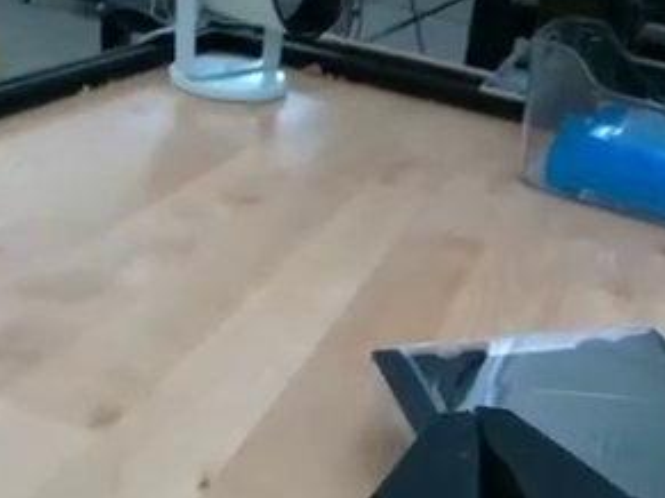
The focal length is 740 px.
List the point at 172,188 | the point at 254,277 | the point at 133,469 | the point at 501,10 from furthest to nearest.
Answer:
the point at 501,10, the point at 172,188, the point at 254,277, the point at 133,469

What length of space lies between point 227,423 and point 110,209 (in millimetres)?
199

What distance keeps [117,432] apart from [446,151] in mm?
398

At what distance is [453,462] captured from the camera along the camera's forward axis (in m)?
0.083

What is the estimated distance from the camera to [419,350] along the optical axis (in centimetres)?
29.8

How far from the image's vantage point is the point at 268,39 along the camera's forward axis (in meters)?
0.670

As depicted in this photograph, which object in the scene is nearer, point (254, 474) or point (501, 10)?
point (254, 474)

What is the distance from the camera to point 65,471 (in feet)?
0.867

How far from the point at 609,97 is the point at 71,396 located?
41.7cm

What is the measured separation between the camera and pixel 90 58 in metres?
0.645

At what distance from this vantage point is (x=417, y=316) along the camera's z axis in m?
0.379

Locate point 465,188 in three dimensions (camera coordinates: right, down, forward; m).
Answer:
(0.099, -0.044, 0.542)

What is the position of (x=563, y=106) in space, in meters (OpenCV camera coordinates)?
(0.171, -0.105, 0.538)

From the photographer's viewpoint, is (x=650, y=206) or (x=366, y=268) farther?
(x=650, y=206)

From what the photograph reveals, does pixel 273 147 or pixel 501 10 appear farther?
pixel 501 10

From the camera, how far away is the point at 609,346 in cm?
31.1

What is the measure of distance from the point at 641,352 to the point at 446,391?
97mm

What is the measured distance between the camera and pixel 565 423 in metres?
0.265

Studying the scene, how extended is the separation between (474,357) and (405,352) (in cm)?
2.8

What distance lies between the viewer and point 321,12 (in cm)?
64.6

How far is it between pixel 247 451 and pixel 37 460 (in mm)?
74

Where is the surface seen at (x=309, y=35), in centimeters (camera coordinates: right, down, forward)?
(-1.7, -17.8, 63.5)

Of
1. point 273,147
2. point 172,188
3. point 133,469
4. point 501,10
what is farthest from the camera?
point 501,10
